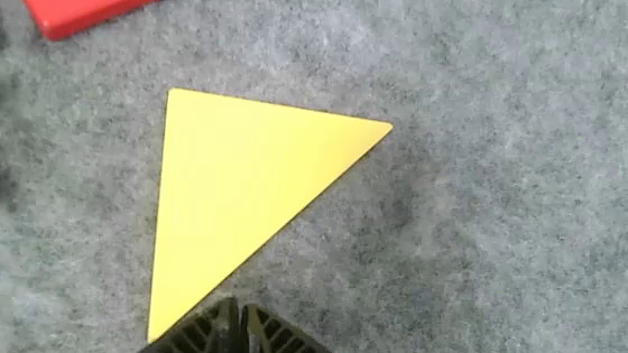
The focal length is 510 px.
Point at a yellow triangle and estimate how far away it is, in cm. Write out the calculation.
Position in the image: (245, 164)
Endpoints: (166, 116), (272, 235)
Apparent size = sqrt((272 - 166)**2 + (235 - 116)**2) = 159 px
Physical size ~ 4.5 cm
Distance from the camera = focal length * physical size / apparent size = 510 * 4.5 / 159 = 14.4 cm
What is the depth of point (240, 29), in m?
0.149
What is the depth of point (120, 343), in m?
0.132
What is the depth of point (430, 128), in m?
0.164
